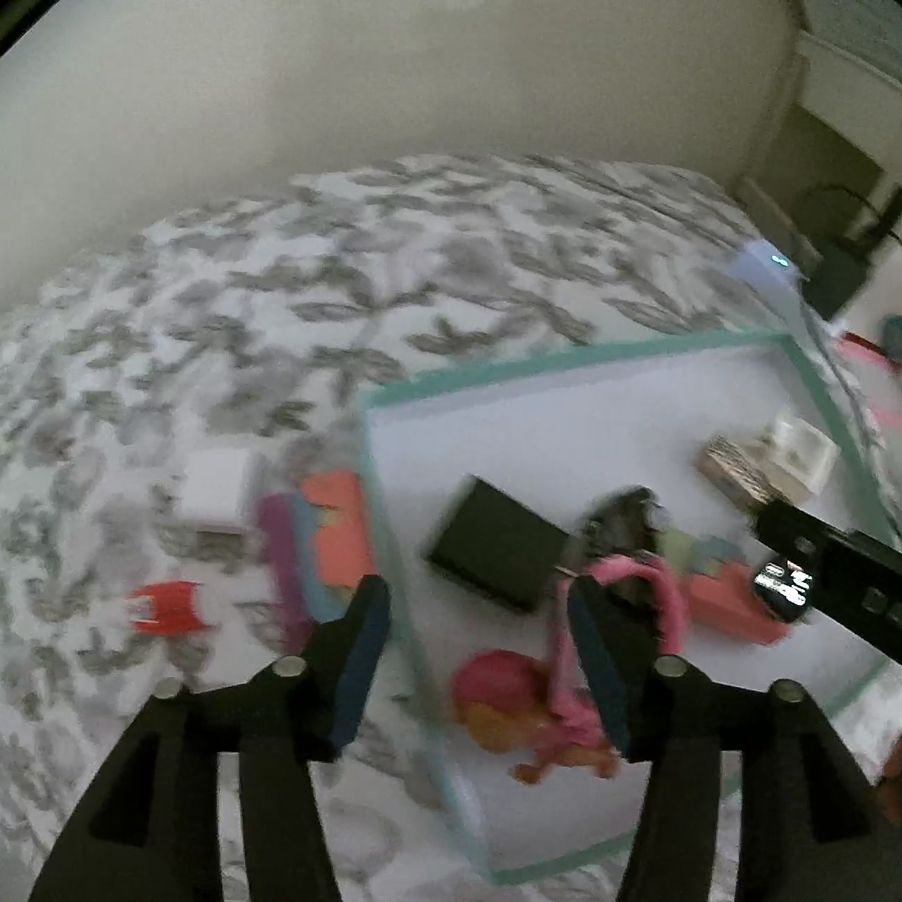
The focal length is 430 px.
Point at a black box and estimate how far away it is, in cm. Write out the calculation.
Location: (485, 549)
Endpoints: (446, 519), (551, 574)
Size in the image = sqrt((551 - 446)^2 + (574 - 519)^2) = 119 px
True size ≈ 4.7 cm
Distance from the camera = focal length * true size / size in the image = 430 * 4.7 / 119 = 17.0 cm
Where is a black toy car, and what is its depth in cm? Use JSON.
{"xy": [624, 528], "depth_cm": 15.8}
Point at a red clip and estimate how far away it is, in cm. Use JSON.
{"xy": [166, 608], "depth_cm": 15.7}
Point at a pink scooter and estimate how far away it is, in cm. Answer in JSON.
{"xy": [671, 603], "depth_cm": 13.7}
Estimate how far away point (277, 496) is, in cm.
19.3
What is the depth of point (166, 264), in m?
0.281
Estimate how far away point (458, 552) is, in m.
0.163
